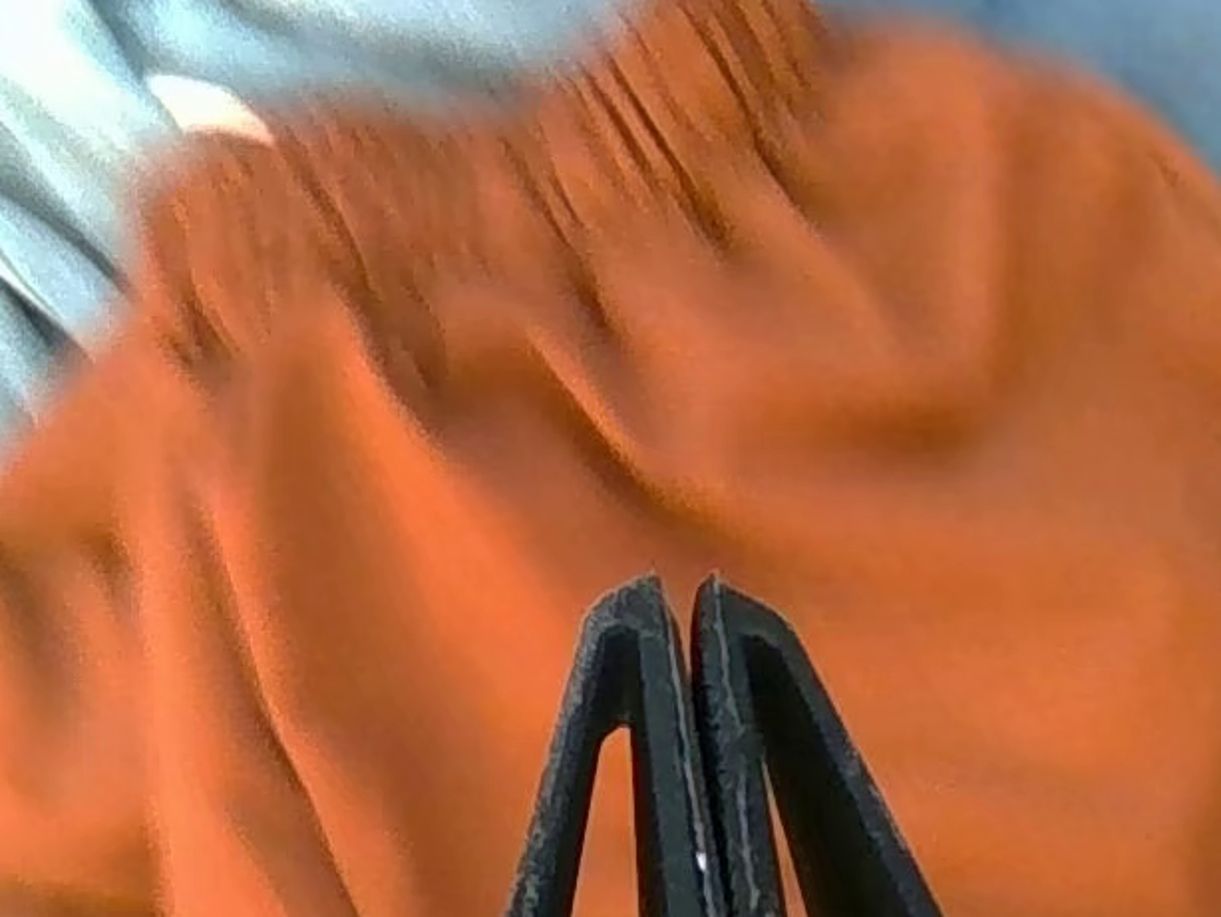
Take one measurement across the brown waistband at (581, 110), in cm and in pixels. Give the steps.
Real size ≈ 13.2 cm
Edge pixels: (171, 293), (813, 8)
Apparent size = sqrt((813 - 171)^2 + (293 - 8)^2) = 702 px
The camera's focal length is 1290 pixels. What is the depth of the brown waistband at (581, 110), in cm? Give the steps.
Depth = focal length * real size / apparent size = 1290 * 13.2 / 702 = 24.3 cm
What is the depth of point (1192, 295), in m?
0.239
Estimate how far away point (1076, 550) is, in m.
0.227
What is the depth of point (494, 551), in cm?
22.2
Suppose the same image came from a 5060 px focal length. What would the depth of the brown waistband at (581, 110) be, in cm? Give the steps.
Depth = focal length * real size / apparent size = 5060 * 13.2 / 702 = 95.1 cm
